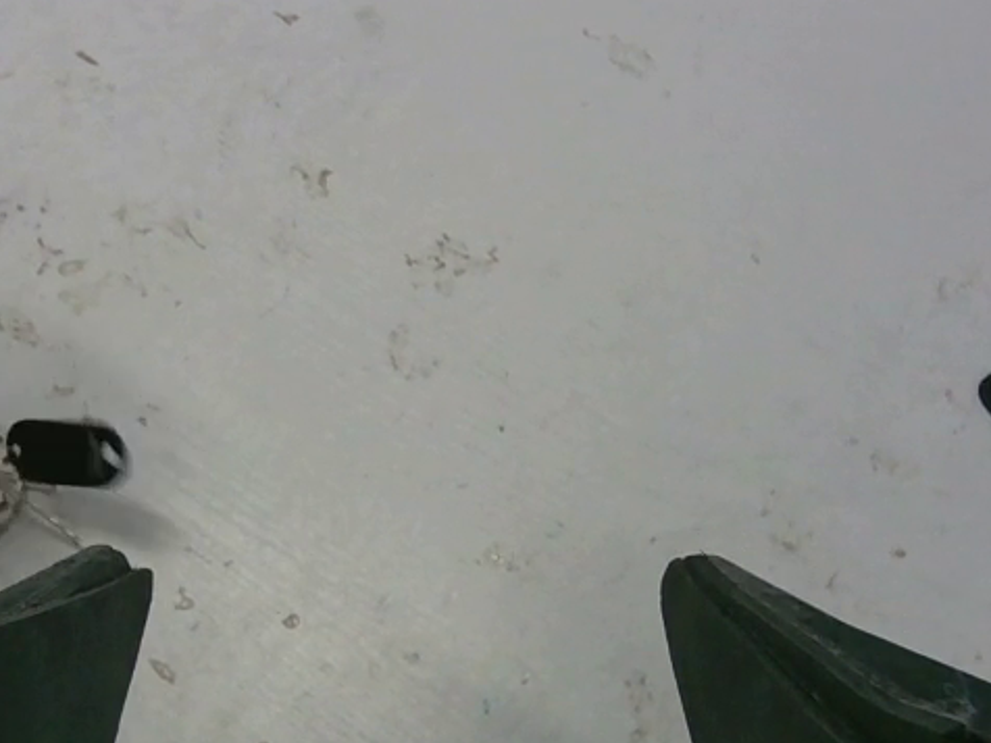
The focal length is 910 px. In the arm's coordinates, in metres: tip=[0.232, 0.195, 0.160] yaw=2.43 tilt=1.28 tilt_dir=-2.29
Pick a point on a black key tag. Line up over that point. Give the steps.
Black key tag: pixel (65, 452)
Going straight down, the gripper lands at: (392, 700)
Offset right in the picture ≈ -0.116 m
Offset up in the picture ≈ 0.082 m
Picture right, in the arm's axes = (cos(yaw), sin(yaw)) = (cos(2.43), sin(2.43)) = (-0.757, 0.653)
Picture up, in the arm's axes = (-sin(yaw), cos(yaw)) = (-0.653, -0.757)
Move = offset right * picture right + offset up * picture up = -0.116 * (-0.757, 0.653) + 0.082 * (-0.653, -0.757) = (0.034, -0.138) m
Target = tip + move = (0.232, 0.195) + (0.034, -0.138) = (0.266, 0.057) m
Length of the move = sqrt(0.034^2 + (-0.138)^2) = 0.142 m
Lined up already (within 0.02 m)? 0.142 >= 0.02, so no
